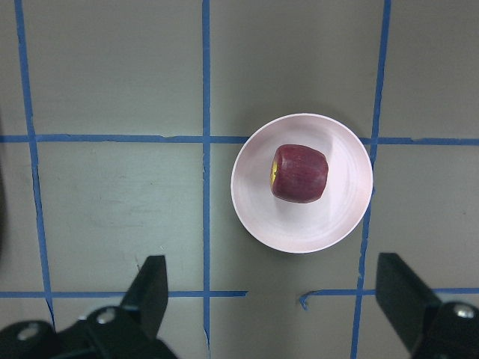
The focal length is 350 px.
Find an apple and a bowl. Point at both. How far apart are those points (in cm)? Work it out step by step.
Apple: at (300, 168), depth ≈ 42.9 cm
Bowl: at (290, 227), depth ≈ 52.0 cm
Offset across the image ≈ 8.5 cm
Depth offset = 52.0 - 42.9 = 9.1 cm
Straight-line distance = √(offset across the image² + depth offset²) = √(8.5² + 9.1²) = 12.5 cm
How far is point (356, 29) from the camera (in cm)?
47.4
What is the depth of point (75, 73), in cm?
46.9
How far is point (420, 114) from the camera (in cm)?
50.1
